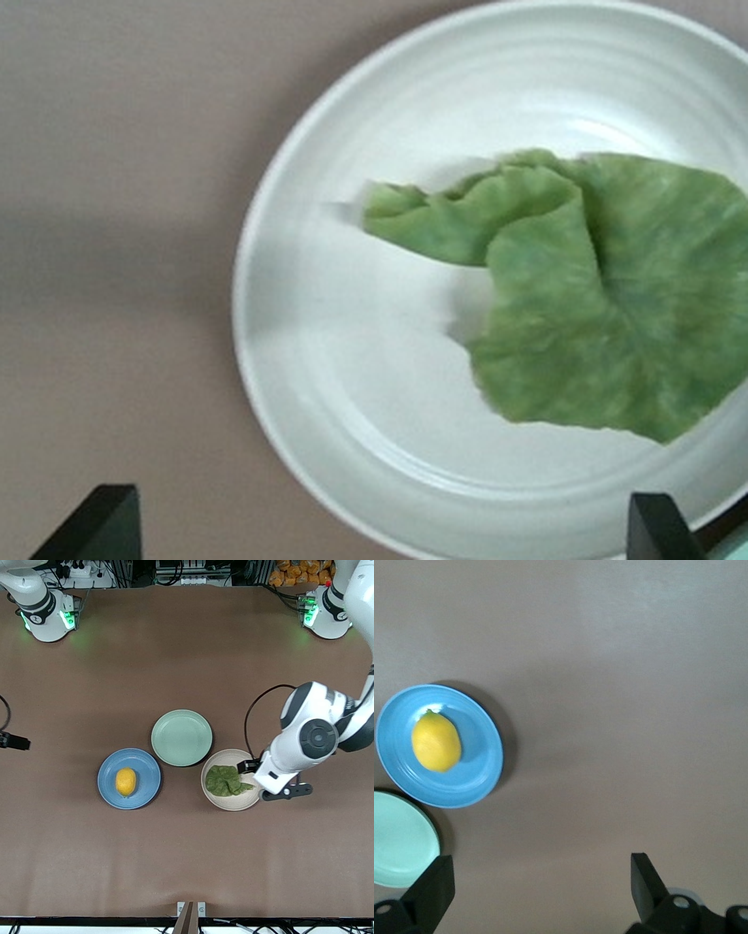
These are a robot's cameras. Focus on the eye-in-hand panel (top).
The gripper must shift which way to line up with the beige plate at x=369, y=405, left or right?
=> Left, as far as I can tell.
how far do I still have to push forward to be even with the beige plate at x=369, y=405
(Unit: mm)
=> That'd be 120 millimeters.
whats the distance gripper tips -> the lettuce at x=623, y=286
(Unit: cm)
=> 13.6 centimeters from the fingertips.
